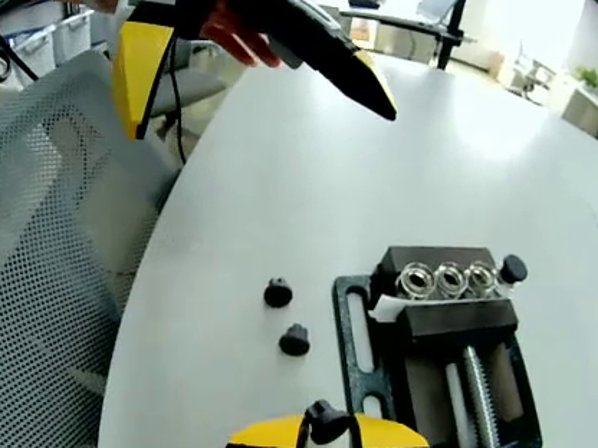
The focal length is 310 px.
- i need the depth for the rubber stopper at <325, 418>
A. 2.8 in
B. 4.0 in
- B
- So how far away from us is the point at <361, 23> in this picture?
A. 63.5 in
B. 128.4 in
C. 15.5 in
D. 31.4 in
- B
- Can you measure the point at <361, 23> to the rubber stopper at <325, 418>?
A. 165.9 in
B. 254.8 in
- A
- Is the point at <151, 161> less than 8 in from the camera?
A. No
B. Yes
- A
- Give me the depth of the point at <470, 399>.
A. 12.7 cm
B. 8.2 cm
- A
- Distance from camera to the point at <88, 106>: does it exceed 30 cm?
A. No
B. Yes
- A
